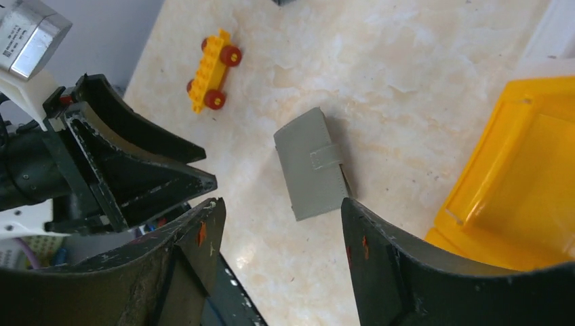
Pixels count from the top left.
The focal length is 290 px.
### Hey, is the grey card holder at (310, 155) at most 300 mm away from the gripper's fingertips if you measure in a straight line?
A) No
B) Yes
B

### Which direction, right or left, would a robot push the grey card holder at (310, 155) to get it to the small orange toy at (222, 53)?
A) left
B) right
A

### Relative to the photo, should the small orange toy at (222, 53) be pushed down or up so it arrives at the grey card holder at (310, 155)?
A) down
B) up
A

